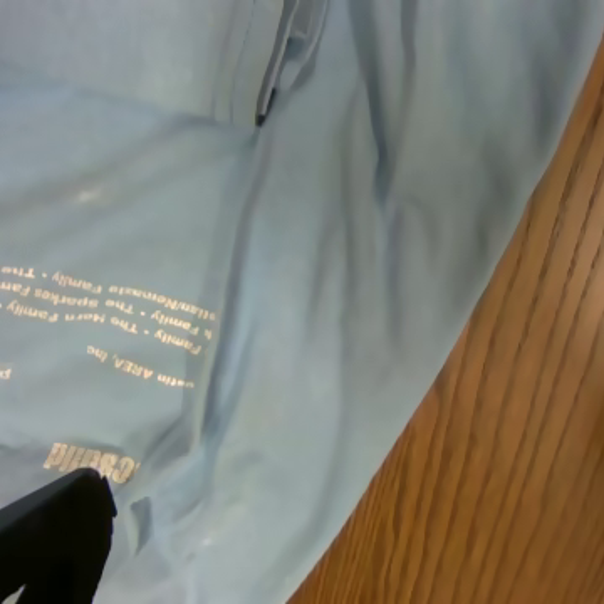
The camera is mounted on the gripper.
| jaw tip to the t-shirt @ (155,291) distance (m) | 0.169 |
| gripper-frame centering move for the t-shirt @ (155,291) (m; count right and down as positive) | (-0.090, 0.022) |
